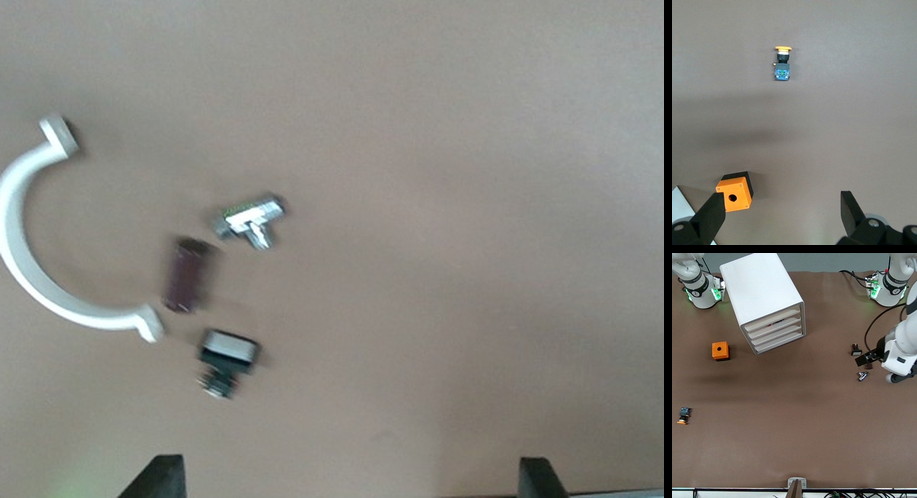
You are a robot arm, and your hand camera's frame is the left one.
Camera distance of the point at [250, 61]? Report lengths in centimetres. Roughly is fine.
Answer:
46 cm.
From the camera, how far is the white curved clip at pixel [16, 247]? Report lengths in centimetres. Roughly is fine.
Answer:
51 cm.
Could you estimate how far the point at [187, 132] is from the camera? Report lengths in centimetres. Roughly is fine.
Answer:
48 cm.
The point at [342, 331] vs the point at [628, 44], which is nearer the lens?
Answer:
The point at [628, 44].
